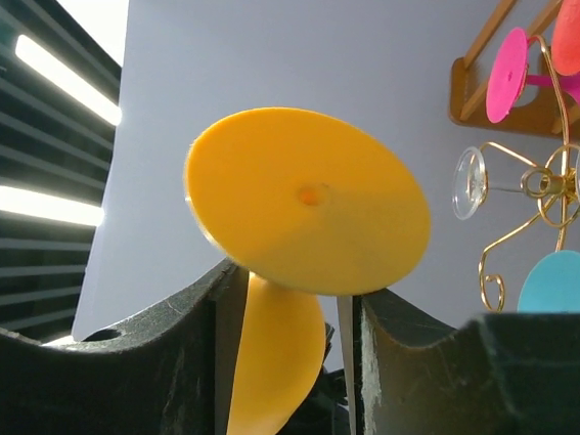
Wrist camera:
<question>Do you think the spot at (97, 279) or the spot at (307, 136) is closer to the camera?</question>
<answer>the spot at (307, 136)</answer>
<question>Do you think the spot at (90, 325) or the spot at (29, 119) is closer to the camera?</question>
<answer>the spot at (90, 325)</answer>
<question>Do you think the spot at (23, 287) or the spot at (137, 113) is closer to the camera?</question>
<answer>the spot at (137, 113)</answer>
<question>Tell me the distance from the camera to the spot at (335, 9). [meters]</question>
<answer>0.706 m or so.</answer>
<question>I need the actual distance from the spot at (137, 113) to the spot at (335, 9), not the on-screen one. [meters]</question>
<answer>0.402 m</answer>
